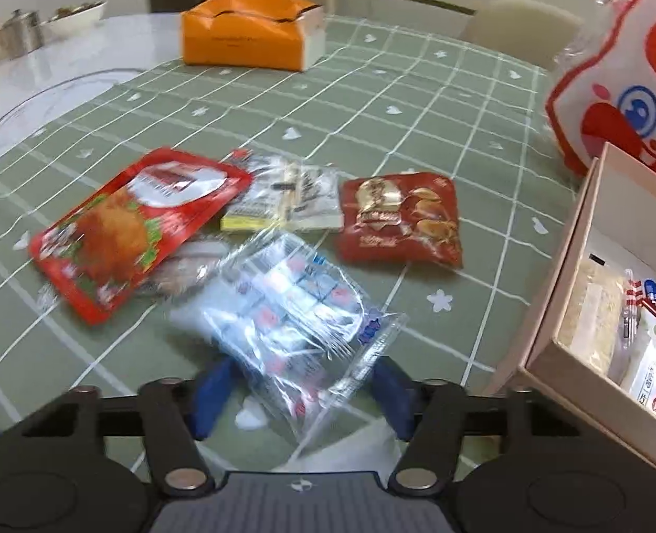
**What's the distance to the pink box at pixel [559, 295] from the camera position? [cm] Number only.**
12.7

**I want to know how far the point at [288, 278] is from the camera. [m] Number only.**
0.157

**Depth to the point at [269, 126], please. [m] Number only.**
0.312

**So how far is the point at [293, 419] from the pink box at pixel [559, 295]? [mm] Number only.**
111

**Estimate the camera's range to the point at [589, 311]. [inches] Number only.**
6.7

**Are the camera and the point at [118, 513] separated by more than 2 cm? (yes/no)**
yes

